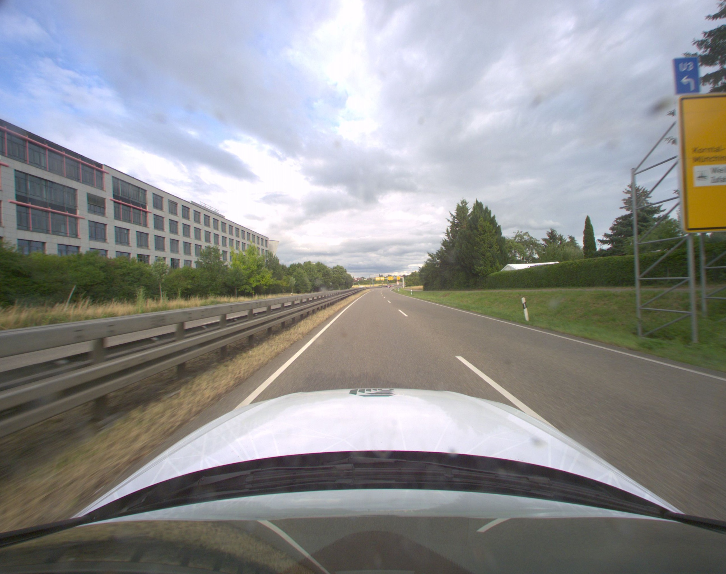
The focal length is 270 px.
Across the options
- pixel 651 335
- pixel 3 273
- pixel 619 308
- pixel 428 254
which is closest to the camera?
pixel 651 335

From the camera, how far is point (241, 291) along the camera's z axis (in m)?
51.0

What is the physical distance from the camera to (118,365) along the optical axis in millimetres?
2903

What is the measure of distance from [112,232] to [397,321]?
44855 mm

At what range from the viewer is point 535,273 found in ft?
85.2

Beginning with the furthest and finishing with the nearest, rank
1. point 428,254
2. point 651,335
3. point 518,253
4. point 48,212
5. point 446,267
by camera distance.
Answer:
point 428,254
point 446,267
point 518,253
point 48,212
point 651,335

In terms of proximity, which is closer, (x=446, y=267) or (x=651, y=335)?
(x=651, y=335)

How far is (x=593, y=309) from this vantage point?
40.6 ft

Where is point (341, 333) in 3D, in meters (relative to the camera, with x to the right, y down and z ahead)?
(-0.87, 1.57, 8.98)

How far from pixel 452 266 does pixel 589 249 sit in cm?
1999

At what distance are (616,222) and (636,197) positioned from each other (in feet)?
103

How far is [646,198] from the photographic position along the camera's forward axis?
7495 millimetres

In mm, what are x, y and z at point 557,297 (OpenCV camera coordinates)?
(10911, 670, 15675)

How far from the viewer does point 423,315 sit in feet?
45.7

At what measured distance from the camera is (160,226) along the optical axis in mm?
46304

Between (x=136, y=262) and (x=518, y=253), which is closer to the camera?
(x=136, y=262)

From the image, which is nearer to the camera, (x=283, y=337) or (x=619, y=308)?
(x=283, y=337)

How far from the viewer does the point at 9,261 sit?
62.7 feet

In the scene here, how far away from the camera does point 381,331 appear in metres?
9.24

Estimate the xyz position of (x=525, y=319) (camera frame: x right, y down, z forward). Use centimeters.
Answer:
(658, 141, 1139)

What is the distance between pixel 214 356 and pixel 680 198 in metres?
11.5

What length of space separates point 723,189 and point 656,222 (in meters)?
1.24

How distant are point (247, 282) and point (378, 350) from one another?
50856 mm
